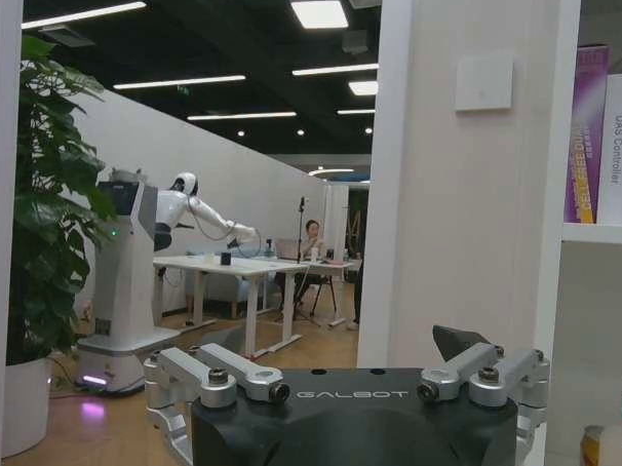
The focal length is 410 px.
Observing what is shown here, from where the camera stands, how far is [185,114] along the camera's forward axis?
24.526 feet

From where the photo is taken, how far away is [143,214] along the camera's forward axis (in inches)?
96.76

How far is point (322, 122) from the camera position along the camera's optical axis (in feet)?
22.671

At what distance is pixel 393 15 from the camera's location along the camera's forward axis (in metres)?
0.713

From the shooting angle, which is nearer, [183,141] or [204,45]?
[183,141]

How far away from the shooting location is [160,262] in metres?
3.345

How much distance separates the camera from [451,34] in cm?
68.9

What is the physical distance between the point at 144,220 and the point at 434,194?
2.159m

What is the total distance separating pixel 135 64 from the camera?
659.1 centimetres

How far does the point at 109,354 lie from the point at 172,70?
5841 mm

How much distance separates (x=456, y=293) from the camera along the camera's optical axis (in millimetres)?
682

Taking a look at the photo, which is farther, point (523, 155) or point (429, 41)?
point (429, 41)

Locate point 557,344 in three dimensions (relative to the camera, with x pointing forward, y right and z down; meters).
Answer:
(0.607, 0.380, 0.172)

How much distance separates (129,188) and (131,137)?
184.5cm

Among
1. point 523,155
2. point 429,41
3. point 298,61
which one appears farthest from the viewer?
point 298,61

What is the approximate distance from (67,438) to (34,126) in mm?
1476

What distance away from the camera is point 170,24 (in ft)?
18.969

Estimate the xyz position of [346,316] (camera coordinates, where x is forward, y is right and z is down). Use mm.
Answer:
(5277, 467, 1099)

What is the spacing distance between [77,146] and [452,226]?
192.0 cm

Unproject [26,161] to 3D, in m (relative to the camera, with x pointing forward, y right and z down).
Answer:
(1.797, -1.256, -0.315)

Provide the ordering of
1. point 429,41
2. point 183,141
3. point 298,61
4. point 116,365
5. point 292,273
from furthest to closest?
point 298,61
point 183,141
point 292,273
point 116,365
point 429,41

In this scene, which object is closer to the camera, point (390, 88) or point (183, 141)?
point (390, 88)

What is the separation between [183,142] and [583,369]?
4.618m
